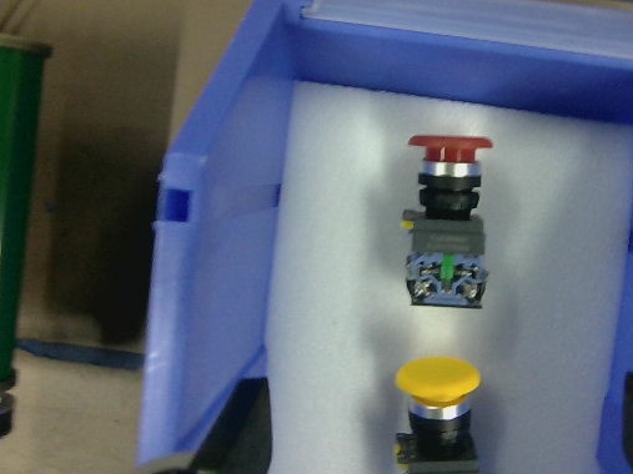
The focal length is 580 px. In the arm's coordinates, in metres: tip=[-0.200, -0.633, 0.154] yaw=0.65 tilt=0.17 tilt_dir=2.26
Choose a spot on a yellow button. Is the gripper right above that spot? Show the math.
Yellow button: at (436, 381)
Where the gripper would land: (428, 311)
Gap right in the image ≈ 0.002 m
Gap up in the image ≈ -0.028 m
Image right, in the arm's axes = (cos(yaw), sin(yaw)) = (cos(0.65), sin(0.65)) = (0.796, 0.605)
Image up, in the arm's axes = (-sin(yaw), cos(yaw)) = (-0.605, 0.796)
Move = gap right × image right + gap up × image up = 0.002 × (0.796, 0.605) + (-0.028) × (-0.605, 0.796) = (0.019, -0.021) m
Goal = tip + move = (-0.200, -0.633) + (0.019, -0.021) = (-0.181, -0.654) m
Length of the move = √(0.019² + (-0.021)²) = 0.028 m
Lined up (within 0.02 m)? 0.028 ≥ 0.02, so no
